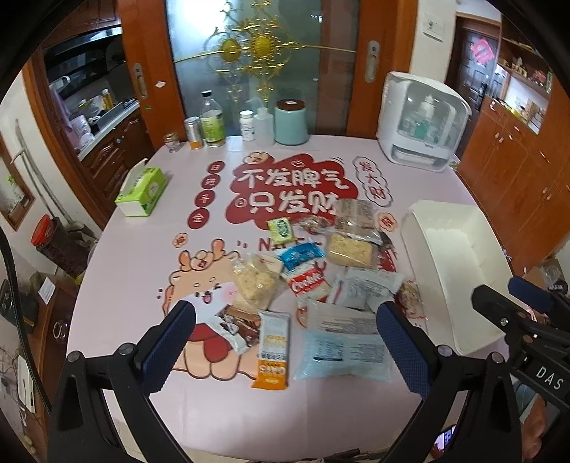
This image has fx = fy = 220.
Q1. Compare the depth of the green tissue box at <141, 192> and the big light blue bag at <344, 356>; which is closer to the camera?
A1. Going with the big light blue bag.

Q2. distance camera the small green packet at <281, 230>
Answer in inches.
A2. The small green packet at <281, 230> sits about 16.9 in away.

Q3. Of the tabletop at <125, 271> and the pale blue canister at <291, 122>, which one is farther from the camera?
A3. The pale blue canister, by depth.

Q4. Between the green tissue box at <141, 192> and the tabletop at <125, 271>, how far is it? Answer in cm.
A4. About 19.2 cm, straight-line.

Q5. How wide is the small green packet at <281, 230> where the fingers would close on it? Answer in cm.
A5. Best guess: 4.5 cm.

